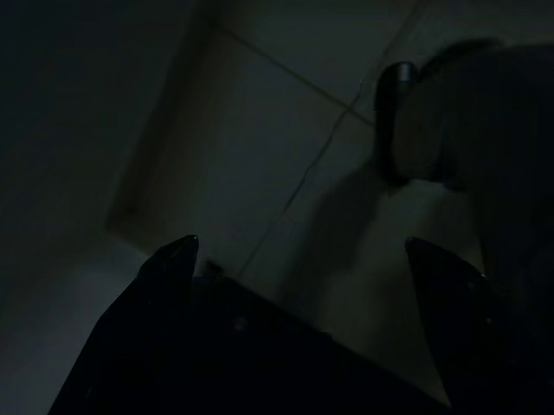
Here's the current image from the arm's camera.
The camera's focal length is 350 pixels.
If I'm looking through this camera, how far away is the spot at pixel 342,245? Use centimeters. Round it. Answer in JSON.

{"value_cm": 67}

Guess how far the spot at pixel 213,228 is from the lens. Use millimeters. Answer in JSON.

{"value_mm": 704}

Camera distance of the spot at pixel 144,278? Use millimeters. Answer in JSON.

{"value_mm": 86}

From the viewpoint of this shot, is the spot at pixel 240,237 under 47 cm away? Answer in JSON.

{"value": false}

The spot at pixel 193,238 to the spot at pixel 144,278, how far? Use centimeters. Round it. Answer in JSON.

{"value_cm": 4}

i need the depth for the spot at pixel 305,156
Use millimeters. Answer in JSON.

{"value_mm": 629}

